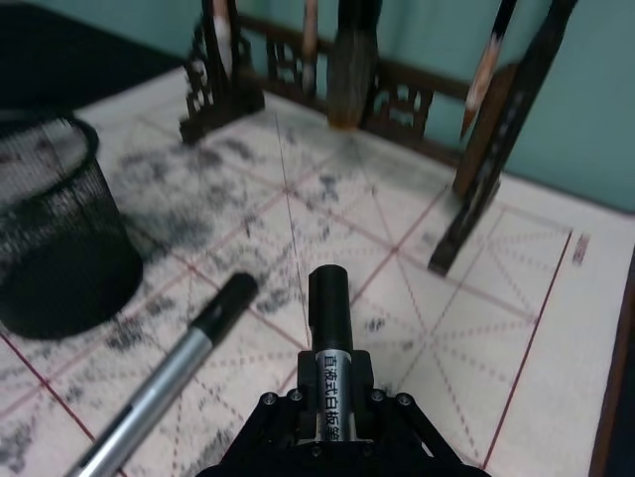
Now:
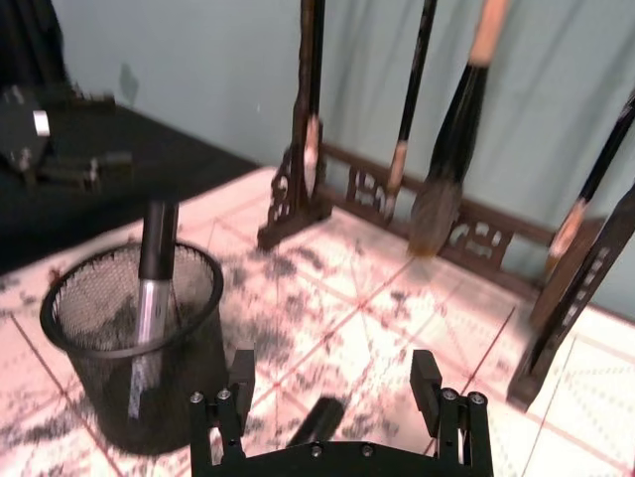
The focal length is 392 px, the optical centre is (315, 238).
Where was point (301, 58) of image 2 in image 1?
out of view
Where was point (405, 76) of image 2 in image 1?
out of view
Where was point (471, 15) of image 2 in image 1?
out of view
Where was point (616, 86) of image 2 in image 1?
out of view
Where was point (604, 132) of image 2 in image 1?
out of view
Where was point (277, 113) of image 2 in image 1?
out of view
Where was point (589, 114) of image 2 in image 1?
out of view
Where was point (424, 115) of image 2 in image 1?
out of view
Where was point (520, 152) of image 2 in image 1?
out of view
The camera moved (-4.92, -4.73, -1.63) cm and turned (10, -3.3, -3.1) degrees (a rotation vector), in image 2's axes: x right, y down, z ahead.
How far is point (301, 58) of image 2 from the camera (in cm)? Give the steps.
In image 1: out of view, so can't triangulate
Depth by eye ≈ 32.7 cm
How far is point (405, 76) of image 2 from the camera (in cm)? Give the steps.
In image 1: out of view, so can't triangulate
Depth by eye ≈ 38.8 cm
